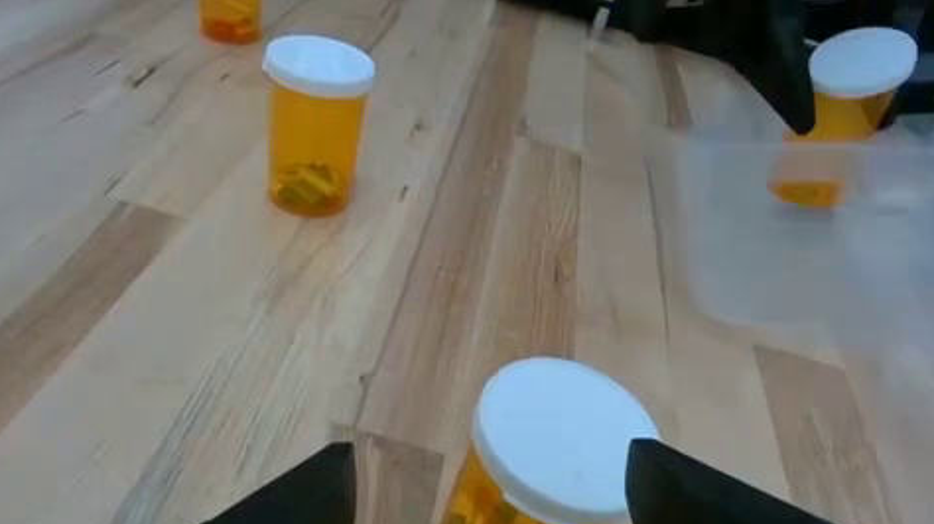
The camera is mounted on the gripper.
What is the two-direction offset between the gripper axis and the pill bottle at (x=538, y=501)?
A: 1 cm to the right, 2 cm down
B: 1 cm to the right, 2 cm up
A
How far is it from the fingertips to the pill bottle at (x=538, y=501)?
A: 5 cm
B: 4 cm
B
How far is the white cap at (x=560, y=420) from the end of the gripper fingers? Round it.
5 cm
